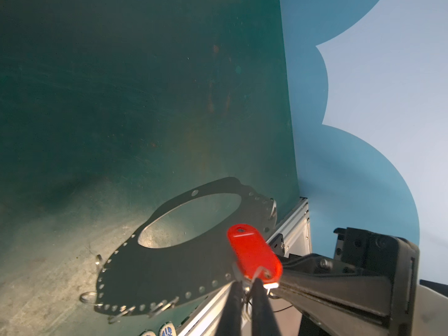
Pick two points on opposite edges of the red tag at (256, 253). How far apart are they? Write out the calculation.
True size: about 2.1 cm
Edge pixels: (239, 267), (269, 245)
Size in the image = sqrt((269 - 239)^2 + (267 - 245)^2) = 37 px
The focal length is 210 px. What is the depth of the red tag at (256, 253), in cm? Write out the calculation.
Depth = focal length * true size / size in the image = 210 * 2.1 / 37 = 11.9 cm
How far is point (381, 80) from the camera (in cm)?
53.6
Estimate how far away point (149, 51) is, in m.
0.297
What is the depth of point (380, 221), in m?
0.639
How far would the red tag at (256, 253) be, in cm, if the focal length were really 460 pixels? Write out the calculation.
Depth = focal length * true size / size in the image = 460 * 2.1 / 37 = 26.1 cm
